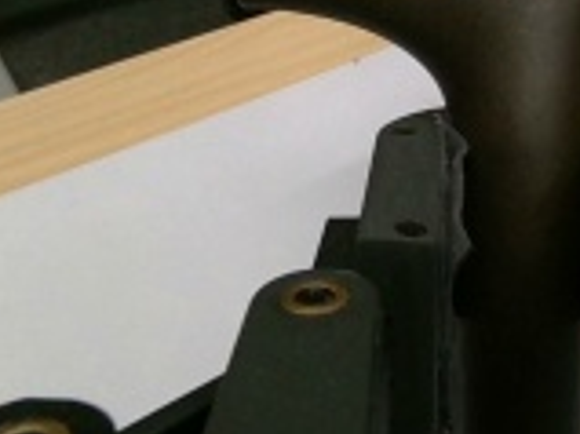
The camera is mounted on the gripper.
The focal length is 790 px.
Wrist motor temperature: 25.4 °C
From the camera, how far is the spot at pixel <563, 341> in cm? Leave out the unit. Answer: 9.4
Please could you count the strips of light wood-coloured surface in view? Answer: Just one.
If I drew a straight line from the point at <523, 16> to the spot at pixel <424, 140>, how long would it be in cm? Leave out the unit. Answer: 1.9
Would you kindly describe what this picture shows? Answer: Dark mechanical parts with brass-coloured ringed holes, probably part of a gripper, are seen close up in front of a plain white surface and a strip of light wood, with a large dark brown shape on the right.
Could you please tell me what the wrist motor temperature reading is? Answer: 25.4 °C
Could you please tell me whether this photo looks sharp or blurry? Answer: The photo looks rather soft and blurry, with little fine detail.
